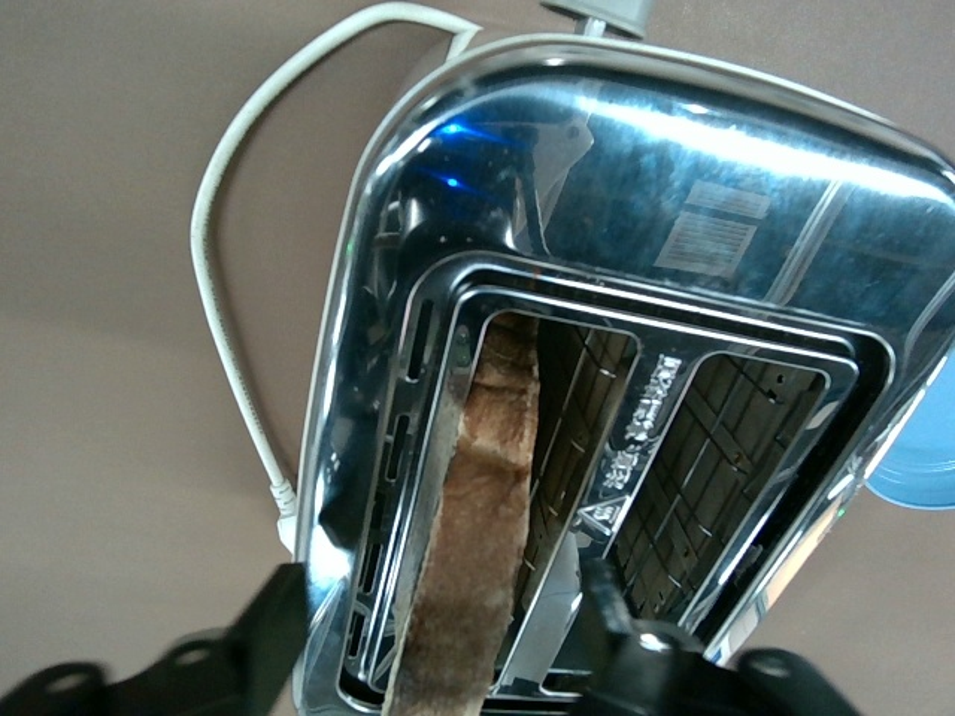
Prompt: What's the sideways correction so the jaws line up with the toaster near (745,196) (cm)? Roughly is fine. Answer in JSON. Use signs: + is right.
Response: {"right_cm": 6}

